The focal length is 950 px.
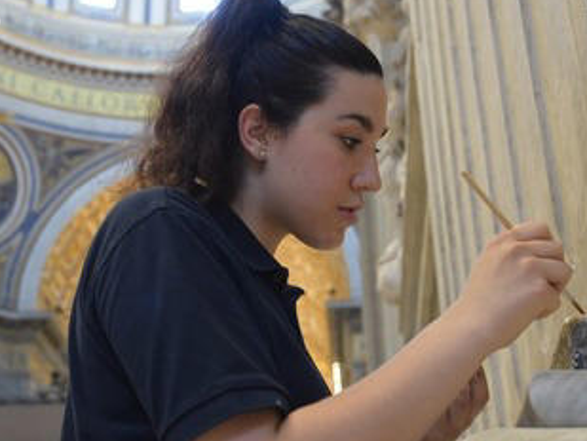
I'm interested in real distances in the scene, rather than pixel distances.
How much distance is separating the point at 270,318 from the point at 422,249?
10.2 ft

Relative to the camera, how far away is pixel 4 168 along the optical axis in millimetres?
17364

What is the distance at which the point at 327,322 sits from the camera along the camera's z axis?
1739cm

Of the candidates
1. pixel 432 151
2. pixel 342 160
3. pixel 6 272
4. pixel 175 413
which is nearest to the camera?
pixel 175 413

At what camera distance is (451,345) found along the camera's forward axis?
2.99 feet

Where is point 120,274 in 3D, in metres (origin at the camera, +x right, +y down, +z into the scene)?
(-0.18, 0.06, 0.98)

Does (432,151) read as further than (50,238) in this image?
No

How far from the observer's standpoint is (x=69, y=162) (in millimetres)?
17970

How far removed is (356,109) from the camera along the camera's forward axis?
1.19 meters

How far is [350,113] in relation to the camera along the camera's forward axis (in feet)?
3.90

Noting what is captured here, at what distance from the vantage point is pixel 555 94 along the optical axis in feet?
4.48

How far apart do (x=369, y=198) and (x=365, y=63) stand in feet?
20.0

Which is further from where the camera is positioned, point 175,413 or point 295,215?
point 295,215

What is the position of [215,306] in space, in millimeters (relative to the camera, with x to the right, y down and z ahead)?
(-77, 86, 941)

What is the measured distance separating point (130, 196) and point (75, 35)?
18.4 meters

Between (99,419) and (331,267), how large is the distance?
59.6 feet

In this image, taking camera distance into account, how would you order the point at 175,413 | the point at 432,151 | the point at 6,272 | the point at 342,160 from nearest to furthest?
the point at 175,413
the point at 342,160
the point at 432,151
the point at 6,272

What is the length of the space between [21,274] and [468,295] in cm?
1704

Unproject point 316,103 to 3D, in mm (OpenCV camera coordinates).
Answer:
(28, -145, 1192)

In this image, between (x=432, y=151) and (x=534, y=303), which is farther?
(x=432, y=151)

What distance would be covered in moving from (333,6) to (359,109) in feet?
29.5

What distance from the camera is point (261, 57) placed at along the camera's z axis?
1.24 m

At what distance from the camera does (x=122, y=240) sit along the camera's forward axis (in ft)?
3.32
